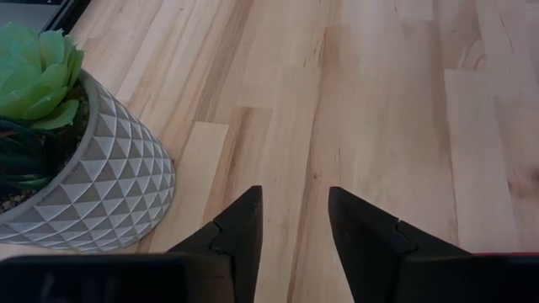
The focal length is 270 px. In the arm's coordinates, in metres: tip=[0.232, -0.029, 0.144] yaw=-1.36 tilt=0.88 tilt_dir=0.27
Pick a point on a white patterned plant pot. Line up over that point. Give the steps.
White patterned plant pot: pixel (102, 204)
Where the gripper would land: (295, 262)
Offset right in the picture: about -0.136 m
Offset up in the picture: about 0.027 m
Picture right, in the arm's axes = (cos(yaw), sin(yaw)) = (cos(-1.36), sin(-1.36)) = (0.209, -0.978)
Picture up, in the arm's axes = (-sin(yaw), cos(yaw)) = (0.978, 0.209)
Move = offset right * picture right + offset up * picture up = -0.136 * (0.209, -0.978) + 0.027 * (0.978, 0.209) = (-0.002, 0.139) m
New position = tip + move = (0.232, -0.029) + (-0.002, 0.139) = (0.230, 0.110) m
Length of the move = sqrt((-0.002)^2 + 0.139^2) = 0.139 m
Already lined up (within 0.02 m)? 0.139 >= 0.02, so no
